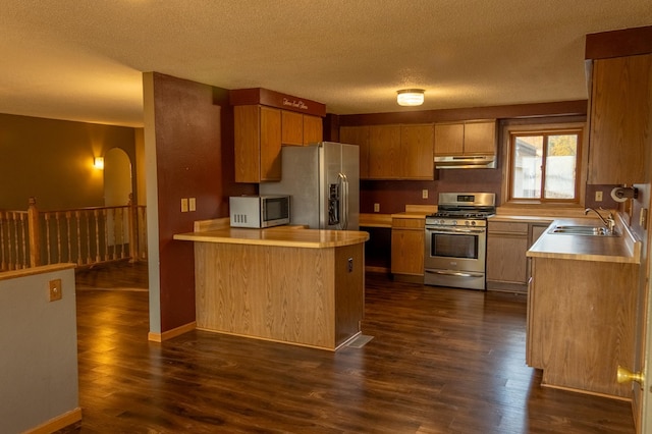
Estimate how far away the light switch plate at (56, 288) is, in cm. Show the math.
Edges: (55, 279), (56, 301)
Real span ≈ 11.4 cm
Span in pixels = sqrt((56 - 55)^2 + (301 - 279)^2) = 22 px
Focal length ≈ 510 px
Depth = focal length * real span / span in pixels = 510 * 11.4 / 22 = 264.3 cm
